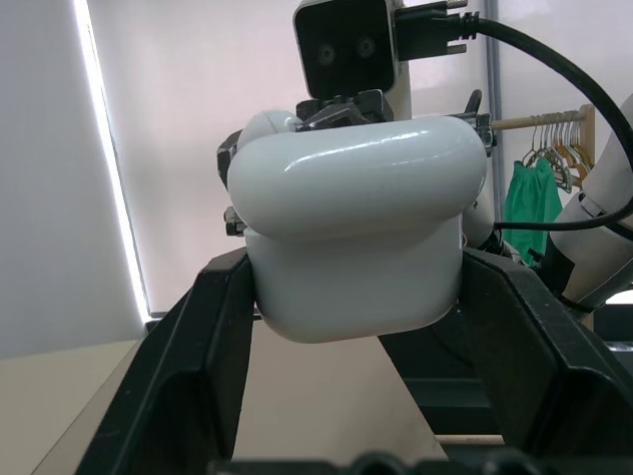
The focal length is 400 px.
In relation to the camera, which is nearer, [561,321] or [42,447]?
[561,321]

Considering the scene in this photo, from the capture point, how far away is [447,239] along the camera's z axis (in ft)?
0.29

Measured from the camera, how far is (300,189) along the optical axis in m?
0.07

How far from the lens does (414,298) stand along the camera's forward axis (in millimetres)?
92

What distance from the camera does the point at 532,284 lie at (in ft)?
0.24

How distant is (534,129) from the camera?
890mm

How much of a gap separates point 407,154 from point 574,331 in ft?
0.13

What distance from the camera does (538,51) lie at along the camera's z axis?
181mm

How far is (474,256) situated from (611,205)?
252mm

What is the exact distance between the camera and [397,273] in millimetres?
91

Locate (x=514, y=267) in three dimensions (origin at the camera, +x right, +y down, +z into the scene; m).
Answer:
(0.041, 0.006, 0.082)

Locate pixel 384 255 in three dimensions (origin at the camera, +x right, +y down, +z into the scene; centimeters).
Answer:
(1.5, 0.4, 9.0)

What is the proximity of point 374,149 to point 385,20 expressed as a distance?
111 mm

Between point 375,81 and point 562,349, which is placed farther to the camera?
point 375,81

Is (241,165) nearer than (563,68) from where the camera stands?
Yes

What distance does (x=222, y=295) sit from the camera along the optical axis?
0.247 feet

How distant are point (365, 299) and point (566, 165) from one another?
3.234 feet
